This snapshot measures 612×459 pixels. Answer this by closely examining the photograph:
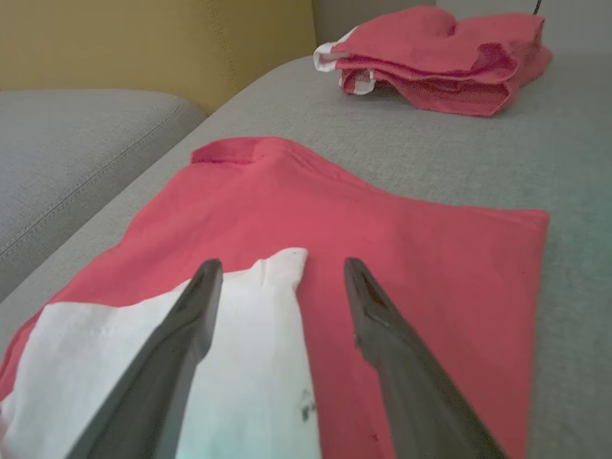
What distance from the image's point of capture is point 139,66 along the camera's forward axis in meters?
0.565

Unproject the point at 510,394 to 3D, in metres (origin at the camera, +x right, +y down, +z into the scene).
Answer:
(0.069, 0.056, 0.105)

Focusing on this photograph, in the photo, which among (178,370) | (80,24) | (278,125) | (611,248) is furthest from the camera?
(80,24)

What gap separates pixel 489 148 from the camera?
21.3 cm

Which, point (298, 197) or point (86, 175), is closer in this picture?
point (298, 197)

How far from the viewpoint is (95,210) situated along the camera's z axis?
373 mm

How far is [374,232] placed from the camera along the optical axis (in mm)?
141

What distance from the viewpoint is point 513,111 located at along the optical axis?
0.796ft

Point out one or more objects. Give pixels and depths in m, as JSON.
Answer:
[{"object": "red cloth", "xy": [415, 255], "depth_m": 0.134}, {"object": "white sleeve", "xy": [255, 357], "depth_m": 0.114}]

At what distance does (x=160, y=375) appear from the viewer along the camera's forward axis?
6.3 centimetres

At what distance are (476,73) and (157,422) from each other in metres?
0.273

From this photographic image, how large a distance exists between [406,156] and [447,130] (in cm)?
4.4

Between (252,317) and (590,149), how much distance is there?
0.234 meters

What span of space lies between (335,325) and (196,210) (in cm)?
11.0

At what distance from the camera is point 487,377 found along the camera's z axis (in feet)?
0.356

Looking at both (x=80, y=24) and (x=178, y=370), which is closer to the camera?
(x=178, y=370)

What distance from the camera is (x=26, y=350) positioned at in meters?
0.118

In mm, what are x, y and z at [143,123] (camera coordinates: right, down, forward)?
(-239, -157, 445)
